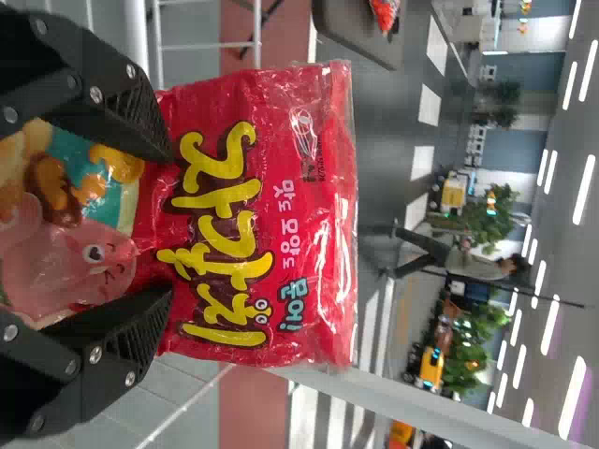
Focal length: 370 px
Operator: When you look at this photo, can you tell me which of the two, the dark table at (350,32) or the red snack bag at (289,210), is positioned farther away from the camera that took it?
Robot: The dark table.
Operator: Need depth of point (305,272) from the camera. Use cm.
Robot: Roughly 17.0 centimetres from the viewpoint.
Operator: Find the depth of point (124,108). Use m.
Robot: Estimated at 0.129 metres.
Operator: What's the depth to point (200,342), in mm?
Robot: Approximately 176 millimetres.
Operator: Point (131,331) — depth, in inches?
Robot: It's about 5.0 inches away.
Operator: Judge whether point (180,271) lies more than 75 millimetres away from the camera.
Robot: Yes
